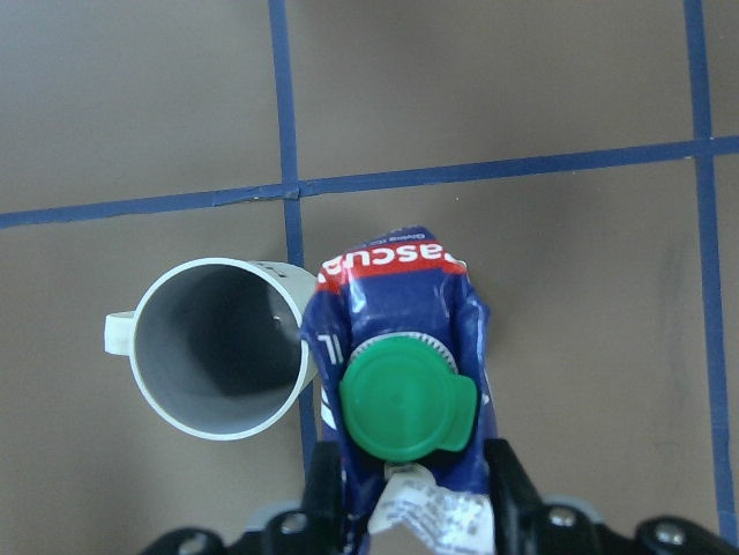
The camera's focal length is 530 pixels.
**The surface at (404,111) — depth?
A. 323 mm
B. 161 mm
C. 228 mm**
A

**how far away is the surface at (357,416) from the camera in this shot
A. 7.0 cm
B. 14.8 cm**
B

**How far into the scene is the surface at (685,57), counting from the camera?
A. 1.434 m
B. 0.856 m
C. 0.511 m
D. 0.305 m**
D

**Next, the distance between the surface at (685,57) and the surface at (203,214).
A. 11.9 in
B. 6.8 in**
A

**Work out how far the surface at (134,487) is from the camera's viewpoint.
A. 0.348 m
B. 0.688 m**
A

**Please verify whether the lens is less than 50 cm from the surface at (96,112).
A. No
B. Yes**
B

